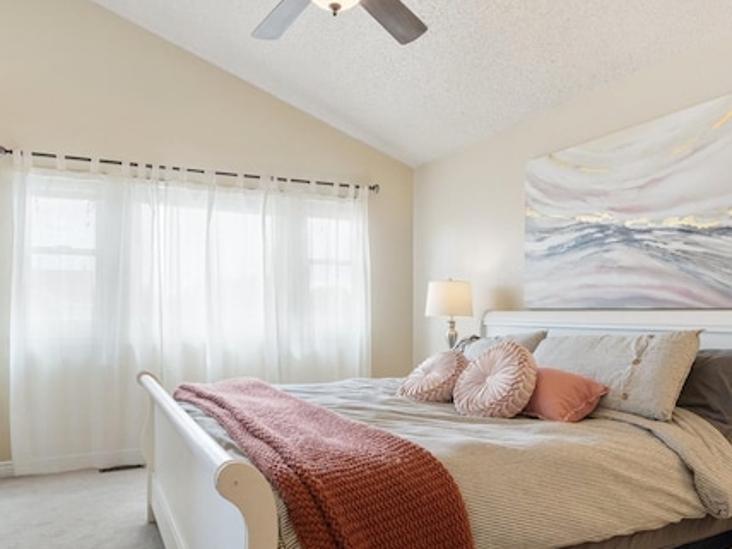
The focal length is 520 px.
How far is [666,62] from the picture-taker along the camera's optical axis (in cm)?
277

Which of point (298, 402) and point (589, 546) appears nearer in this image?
point (589, 546)

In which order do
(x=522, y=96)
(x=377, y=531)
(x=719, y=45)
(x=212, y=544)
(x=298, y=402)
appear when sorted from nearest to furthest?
(x=377, y=531) < (x=212, y=544) < (x=298, y=402) < (x=719, y=45) < (x=522, y=96)

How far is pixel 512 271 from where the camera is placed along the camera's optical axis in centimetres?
362

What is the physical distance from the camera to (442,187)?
14.6 ft

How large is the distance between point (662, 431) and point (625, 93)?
197 cm

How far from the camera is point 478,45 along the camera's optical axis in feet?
10.1

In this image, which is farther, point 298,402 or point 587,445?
point 298,402

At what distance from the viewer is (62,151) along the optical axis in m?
3.66

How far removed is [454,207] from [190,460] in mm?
3102

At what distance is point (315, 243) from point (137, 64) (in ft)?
6.14

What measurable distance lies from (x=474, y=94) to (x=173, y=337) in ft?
8.91

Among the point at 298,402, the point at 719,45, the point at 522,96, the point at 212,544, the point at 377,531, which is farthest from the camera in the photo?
the point at 522,96

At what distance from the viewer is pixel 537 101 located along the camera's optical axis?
3378 millimetres

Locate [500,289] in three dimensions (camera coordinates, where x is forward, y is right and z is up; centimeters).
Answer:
(372, 95, -12)

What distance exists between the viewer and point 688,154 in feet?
8.51

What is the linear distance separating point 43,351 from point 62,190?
1.11 metres

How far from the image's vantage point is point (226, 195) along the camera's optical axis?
13.3ft

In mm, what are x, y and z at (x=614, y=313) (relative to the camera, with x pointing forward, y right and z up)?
(2790, 1318, -215)

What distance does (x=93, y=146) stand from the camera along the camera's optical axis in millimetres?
3744

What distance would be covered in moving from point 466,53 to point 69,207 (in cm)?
281

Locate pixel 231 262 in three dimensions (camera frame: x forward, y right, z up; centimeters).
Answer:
(405, -105, 9)
